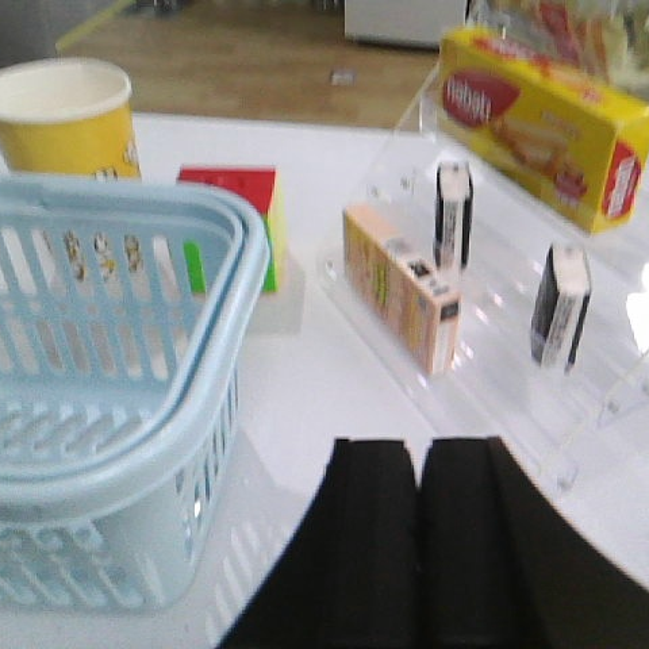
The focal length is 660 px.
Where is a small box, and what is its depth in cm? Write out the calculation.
Location: (565, 134)
Edges: (513, 177), (565, 64)
Size in pixels = sqrt((565 - 513)^2 + (177 - 64)^2) = 124 px
Real size ≈ 8.6 cm
Depth = focal length * real size / size in pixels = 660 * 8.6 / 124 = 45.8 cm
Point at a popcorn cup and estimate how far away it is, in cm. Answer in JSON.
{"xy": [49, 118], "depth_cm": 50.1}
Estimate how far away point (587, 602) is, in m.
0.072
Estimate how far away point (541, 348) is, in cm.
44.8
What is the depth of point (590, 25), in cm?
44.1
